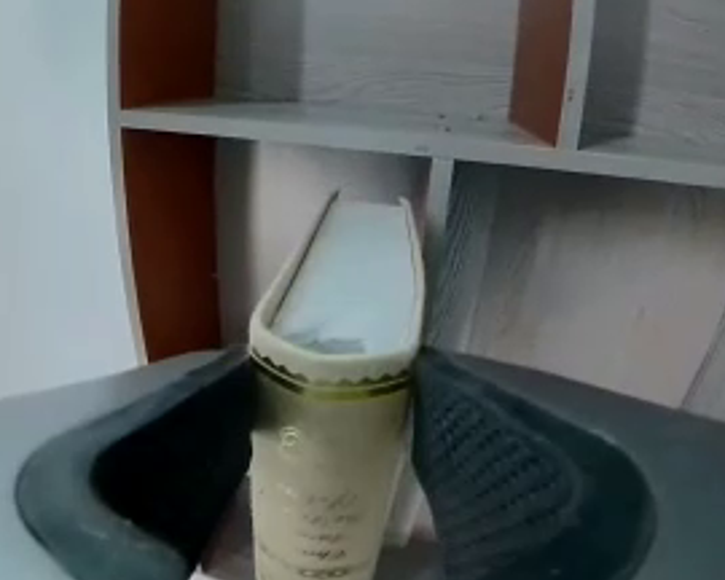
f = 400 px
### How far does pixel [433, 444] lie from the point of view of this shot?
approximately 0.103 m

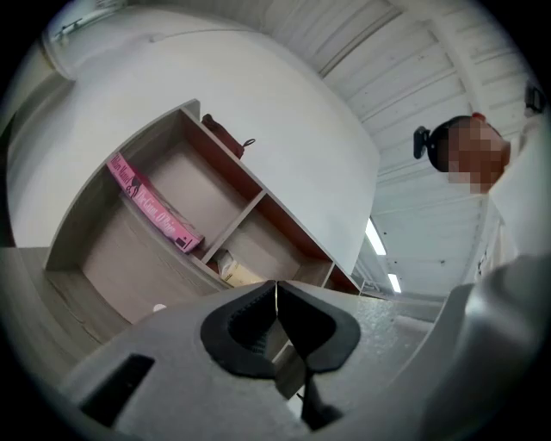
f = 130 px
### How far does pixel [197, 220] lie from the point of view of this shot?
approximately 0.338 m

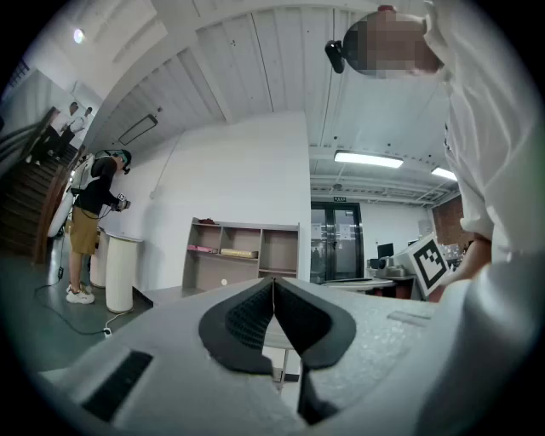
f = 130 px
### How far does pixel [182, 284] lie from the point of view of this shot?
approximately 0.830 m

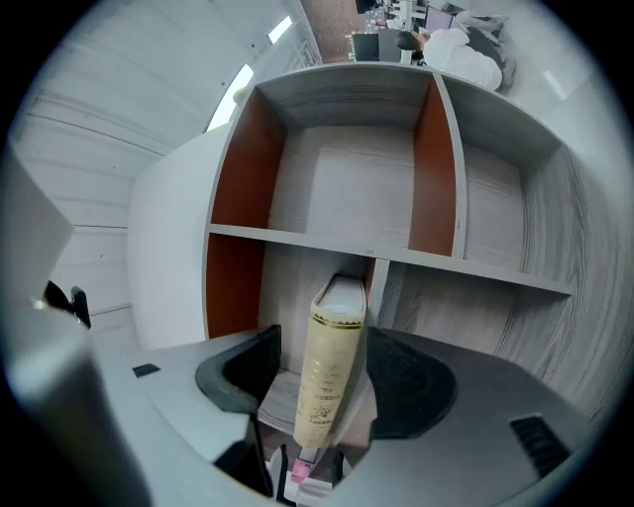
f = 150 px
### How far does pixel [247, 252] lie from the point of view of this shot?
approximately 0.247 m

